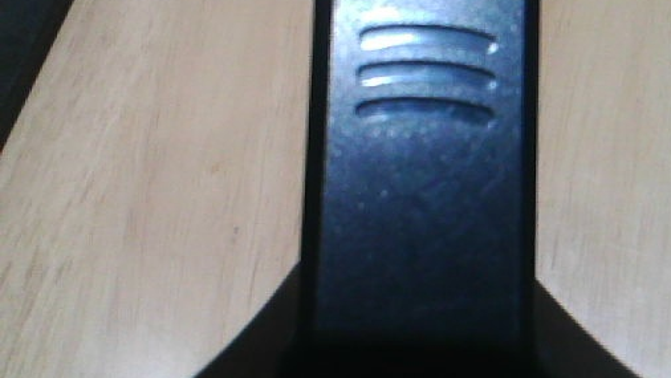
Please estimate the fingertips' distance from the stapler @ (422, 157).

From the end effector fingertips to the stapler @ (422, 157) it is 2.0 inches.

